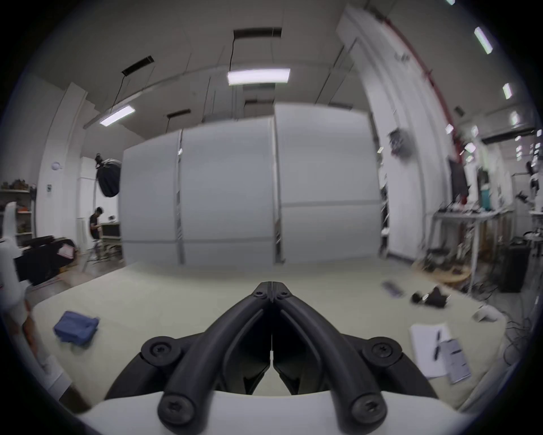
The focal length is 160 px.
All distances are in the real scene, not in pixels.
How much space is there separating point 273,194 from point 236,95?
612.0 centimetres

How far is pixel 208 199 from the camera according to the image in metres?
1.51

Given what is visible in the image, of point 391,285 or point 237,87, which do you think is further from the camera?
point 237,87

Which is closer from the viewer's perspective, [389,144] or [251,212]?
[251,212]

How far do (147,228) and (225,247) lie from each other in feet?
3.19

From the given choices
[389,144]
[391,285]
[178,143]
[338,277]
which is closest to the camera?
[391,285]

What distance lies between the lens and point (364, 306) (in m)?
0.50

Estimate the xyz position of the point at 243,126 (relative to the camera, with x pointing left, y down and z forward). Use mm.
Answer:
(297, -958, 1499)

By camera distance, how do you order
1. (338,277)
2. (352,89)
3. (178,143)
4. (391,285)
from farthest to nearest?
(352,89), (178,143), (338,277), (391,285)

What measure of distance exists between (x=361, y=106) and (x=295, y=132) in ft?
23.17

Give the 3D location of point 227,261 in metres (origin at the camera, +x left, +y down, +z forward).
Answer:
(0.437, 0.433, 1.531)

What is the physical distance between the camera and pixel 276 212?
1.53 metres

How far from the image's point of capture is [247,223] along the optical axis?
5.013 ft

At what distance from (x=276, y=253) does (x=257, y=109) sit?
7.25 metres

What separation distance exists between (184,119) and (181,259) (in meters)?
7.65

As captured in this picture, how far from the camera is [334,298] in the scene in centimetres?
60.2

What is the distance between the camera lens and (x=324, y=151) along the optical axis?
1.53 m

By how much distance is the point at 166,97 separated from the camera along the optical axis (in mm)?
4218

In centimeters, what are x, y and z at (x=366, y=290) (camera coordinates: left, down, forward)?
(-44.4, 33.7, 61.5)

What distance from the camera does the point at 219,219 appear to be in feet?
4.98

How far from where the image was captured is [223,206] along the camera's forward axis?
1516 mm

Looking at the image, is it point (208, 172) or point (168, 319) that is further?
point (208, 172)

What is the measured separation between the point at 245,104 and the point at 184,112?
2.80 m
